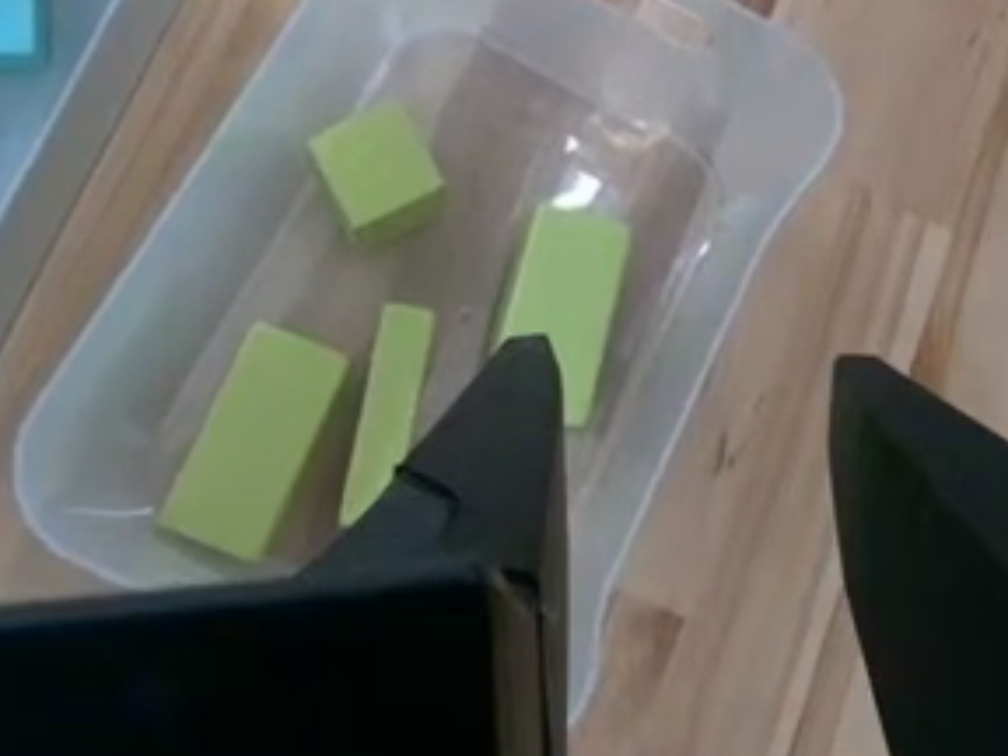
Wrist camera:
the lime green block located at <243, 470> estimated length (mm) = 60
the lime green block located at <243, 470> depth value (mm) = 311
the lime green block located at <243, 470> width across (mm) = 31
